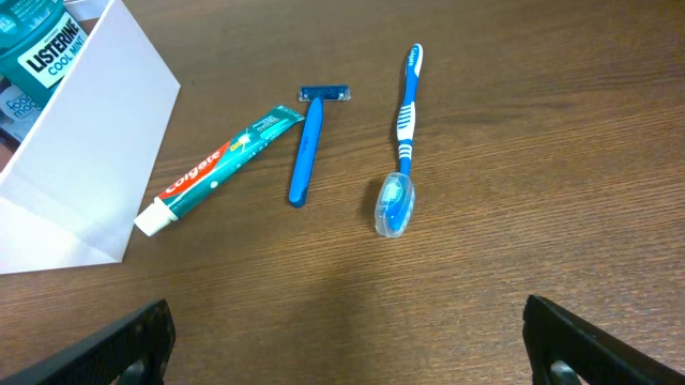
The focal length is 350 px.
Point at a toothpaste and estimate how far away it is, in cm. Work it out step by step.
Location: (184, 194)
Opposite edges: (141, 229), (290, 109)
Apparent size = √((290 − 141)² + (229 − 109)²) = 191 px
Physical size ≈ 14.2 cm
Distance from the camera = focal length × physical size / apparent size = 350 × 14.2 / 191 = 26.0 cm
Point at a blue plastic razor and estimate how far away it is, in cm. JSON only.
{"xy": [317, 94], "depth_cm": 29.3}
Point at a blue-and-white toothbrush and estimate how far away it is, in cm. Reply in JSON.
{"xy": [393, 204], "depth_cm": 20.7}
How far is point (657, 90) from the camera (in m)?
0.242
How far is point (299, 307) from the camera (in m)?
0.203
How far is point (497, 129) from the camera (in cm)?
24.8
